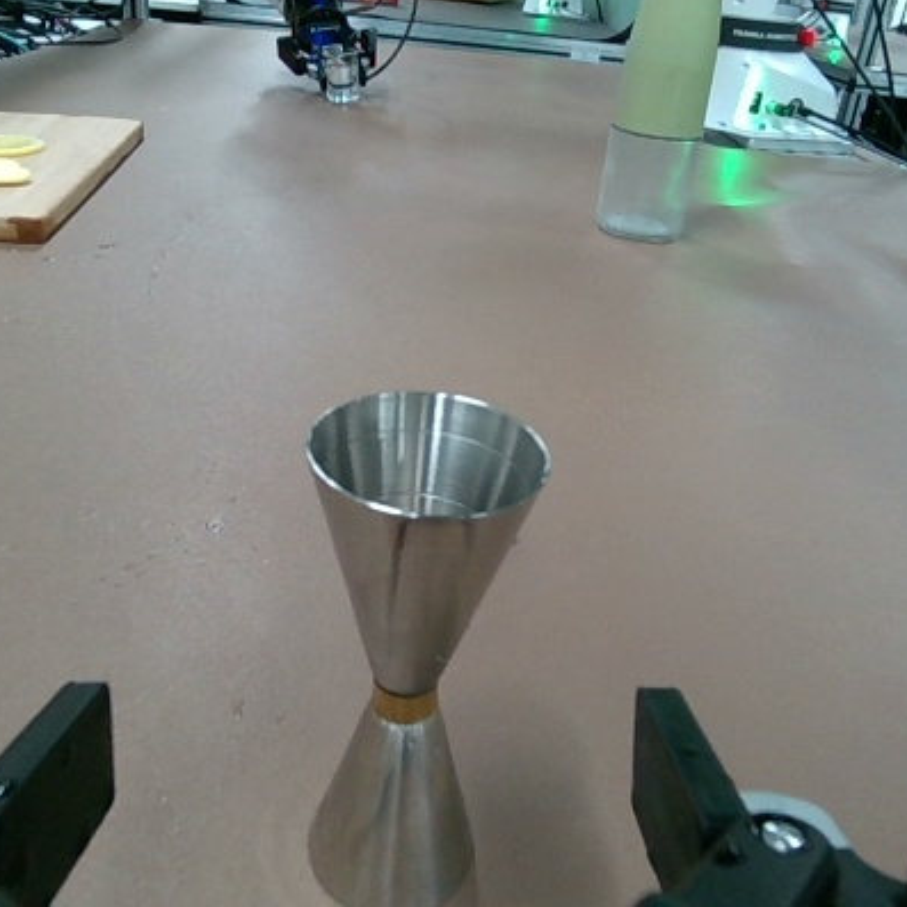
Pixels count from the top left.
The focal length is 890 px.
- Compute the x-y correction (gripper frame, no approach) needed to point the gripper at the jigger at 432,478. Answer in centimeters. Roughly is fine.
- Right by 1cm / up by 4cm
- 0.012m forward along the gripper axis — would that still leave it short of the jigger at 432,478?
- Yes
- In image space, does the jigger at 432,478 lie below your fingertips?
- No
